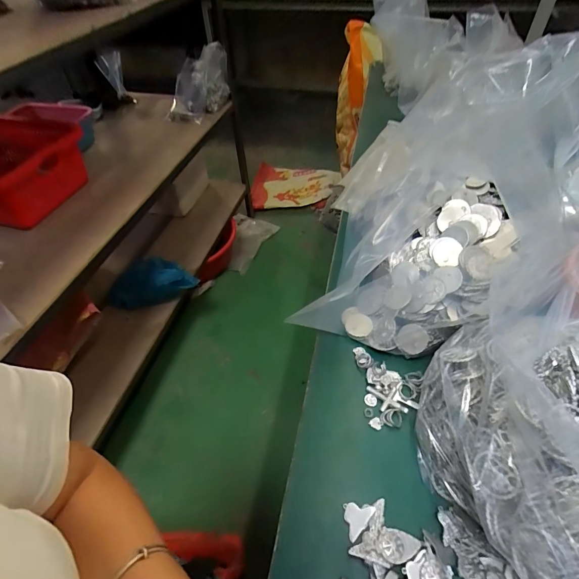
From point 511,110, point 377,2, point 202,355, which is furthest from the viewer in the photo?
point 202,355

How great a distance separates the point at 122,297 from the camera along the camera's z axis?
3.665ft

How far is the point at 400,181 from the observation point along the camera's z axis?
52.2cm

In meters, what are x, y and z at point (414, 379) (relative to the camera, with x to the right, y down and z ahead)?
(0.155, 0.111, 0.426)

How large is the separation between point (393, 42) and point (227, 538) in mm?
1400

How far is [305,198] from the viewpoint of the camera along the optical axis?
1712mm

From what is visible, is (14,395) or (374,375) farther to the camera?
(374,375)

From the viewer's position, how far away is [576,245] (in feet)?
1.50

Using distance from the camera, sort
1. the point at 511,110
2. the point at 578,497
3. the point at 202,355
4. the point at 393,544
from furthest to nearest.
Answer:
1. the point at 202,355
2. the point at 511,110
3. the point at 393,544
4. the point at 578,497

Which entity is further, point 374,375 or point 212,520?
point 212,520

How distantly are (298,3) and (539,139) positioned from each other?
1.02 m

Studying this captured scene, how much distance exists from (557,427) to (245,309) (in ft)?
3.84

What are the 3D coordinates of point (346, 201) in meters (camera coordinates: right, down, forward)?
(0.110, -0.170, 0.663)

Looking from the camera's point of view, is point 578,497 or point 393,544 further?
point 393,544

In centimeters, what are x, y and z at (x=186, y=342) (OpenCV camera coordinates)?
(-38.3, 19.8, 127.7)

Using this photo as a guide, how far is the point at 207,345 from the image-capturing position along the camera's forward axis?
126.7 cm

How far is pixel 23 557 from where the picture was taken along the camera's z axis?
0.18 meters

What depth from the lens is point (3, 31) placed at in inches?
29.97

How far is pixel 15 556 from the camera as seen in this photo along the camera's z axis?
17.4 cm

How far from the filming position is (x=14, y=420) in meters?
0.24

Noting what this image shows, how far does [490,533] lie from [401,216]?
0.37 meters

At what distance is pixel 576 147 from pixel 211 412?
107.3 cm

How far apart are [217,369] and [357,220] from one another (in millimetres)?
810
